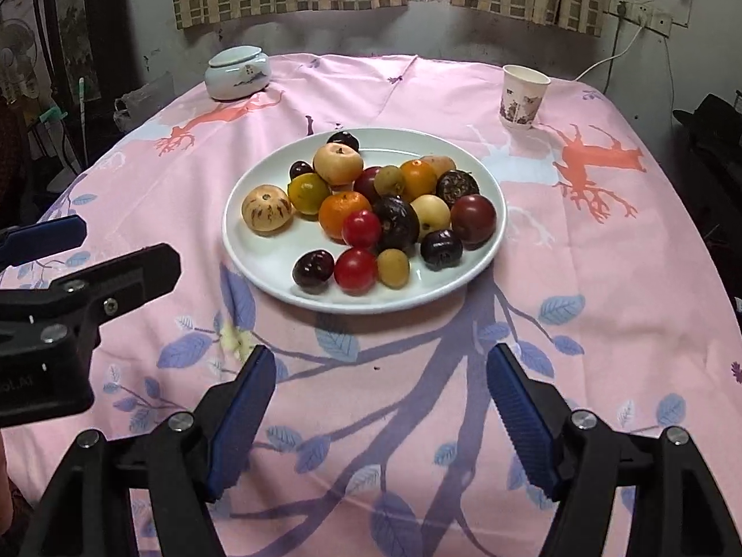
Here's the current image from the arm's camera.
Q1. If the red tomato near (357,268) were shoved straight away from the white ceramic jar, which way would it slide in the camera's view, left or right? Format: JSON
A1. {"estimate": "right"}

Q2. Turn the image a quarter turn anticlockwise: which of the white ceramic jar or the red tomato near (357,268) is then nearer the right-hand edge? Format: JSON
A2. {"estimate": "the red tomato"}

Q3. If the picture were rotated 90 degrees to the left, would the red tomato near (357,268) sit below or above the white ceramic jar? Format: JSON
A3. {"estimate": "above"}

